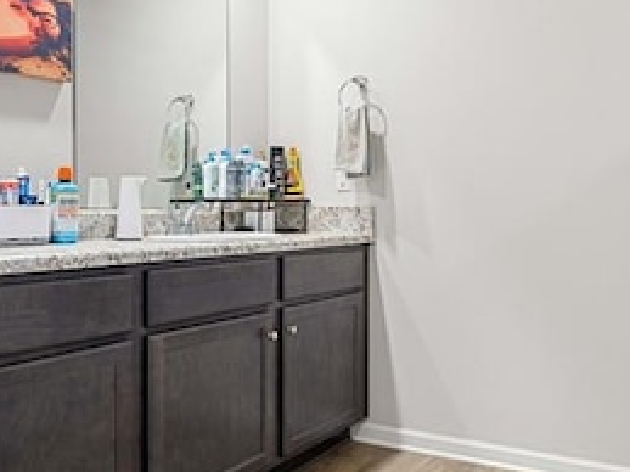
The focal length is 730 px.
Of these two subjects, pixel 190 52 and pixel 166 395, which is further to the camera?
pixel 190 52

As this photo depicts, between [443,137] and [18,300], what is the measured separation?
1818 mm

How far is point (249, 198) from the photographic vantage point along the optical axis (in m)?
3.04

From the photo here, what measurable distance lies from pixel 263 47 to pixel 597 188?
1.67 metres

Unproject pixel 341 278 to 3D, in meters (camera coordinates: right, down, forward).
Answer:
(0.12, 0.17, 2.98)

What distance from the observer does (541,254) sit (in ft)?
9.06

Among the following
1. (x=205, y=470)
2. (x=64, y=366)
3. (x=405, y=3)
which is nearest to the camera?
(x=64, y=366)

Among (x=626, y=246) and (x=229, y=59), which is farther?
(x=229, y=59)

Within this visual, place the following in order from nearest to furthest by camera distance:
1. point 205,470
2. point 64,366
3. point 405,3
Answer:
point 64,366, point 205,470, point 405,3

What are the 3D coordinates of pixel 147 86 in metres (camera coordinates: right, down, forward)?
(-0.64, -0.59, 2.87)

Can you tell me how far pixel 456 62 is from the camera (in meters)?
2.92

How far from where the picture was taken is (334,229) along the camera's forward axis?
3233mm

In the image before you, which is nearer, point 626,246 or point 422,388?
point 626,246

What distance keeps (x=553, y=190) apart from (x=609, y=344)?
0.61m

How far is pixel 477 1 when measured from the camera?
2851mm

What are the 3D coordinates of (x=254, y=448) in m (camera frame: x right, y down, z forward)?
(-0.19, 0.70, 2.49)

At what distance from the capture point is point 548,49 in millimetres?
2702

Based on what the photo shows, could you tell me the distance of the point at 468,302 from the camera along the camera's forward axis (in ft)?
9.65

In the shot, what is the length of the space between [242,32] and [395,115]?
81 centimetres

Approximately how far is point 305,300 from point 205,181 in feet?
2.19

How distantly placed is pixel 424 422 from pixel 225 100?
5.33ft

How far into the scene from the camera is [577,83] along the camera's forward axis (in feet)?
8.68

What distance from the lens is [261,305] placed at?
251 centimetres
